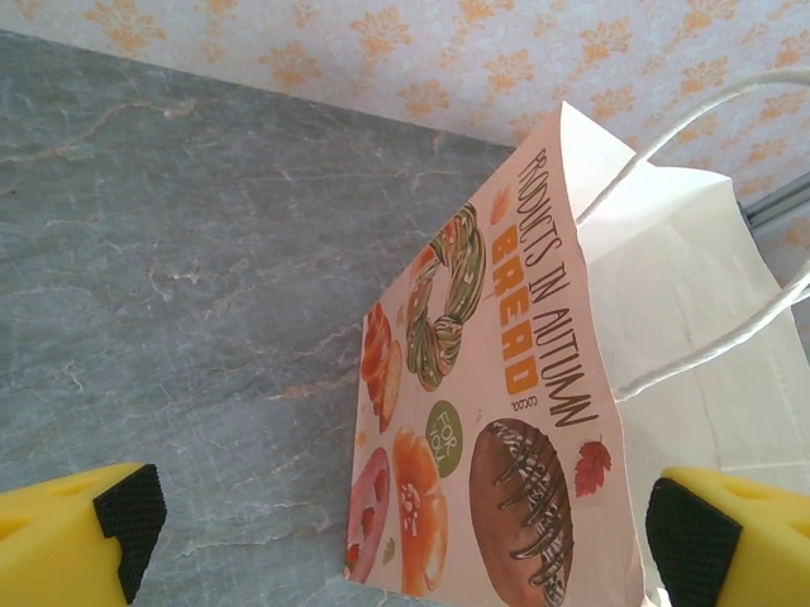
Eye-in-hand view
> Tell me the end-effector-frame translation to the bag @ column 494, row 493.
38 mm right, 93 mm down and 87 mm forward
